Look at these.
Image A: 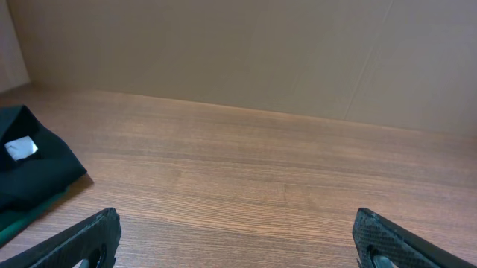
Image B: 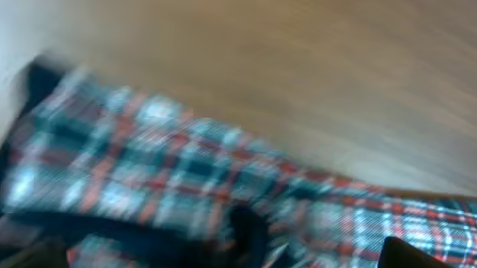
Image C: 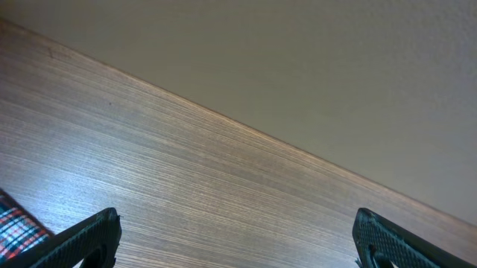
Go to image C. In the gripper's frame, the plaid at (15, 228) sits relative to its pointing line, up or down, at 6.2 inches down.
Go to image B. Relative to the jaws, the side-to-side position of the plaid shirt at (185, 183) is 1.2 inches to the left.
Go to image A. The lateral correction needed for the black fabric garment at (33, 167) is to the left.
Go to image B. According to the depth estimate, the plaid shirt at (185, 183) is 9.7 inches from the camera.
